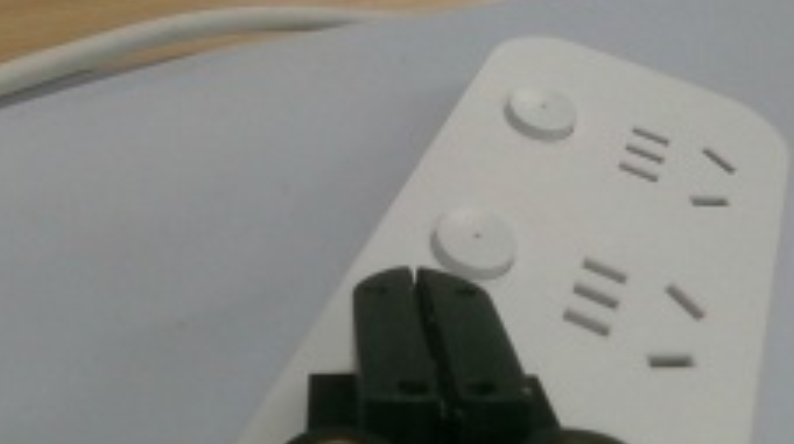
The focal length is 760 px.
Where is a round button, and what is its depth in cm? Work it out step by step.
Location: (473, 232)
Endpoints: (431, 244), (515, 244)
Size in the image = 515 - 431 = 84 px
Actual size: about 1.5 cm
Distance = focal length * actual size / size in the image = 760 * 1.5 / 84 = 13.6 cm
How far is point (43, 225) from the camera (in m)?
0.167
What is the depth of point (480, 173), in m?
0.145
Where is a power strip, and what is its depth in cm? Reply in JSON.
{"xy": [589, 197], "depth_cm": 14.3}
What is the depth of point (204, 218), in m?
0.172
